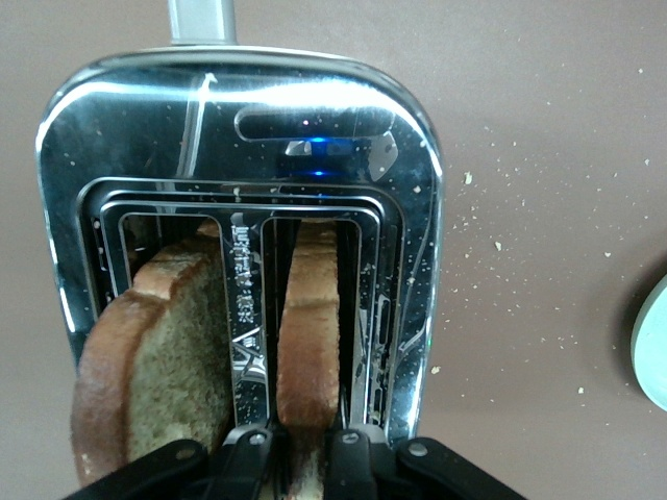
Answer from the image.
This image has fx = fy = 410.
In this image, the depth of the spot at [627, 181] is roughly 0.33m.
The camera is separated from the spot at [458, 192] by 0.33m.
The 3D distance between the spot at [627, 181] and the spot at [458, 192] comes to 0.14m.
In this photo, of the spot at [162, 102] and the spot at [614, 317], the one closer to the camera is the spot at [162, 102].
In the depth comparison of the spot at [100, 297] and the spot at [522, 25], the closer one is the spot at [100, 297].
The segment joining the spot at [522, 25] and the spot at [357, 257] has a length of 0.24m.
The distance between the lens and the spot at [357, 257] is 0.15m.
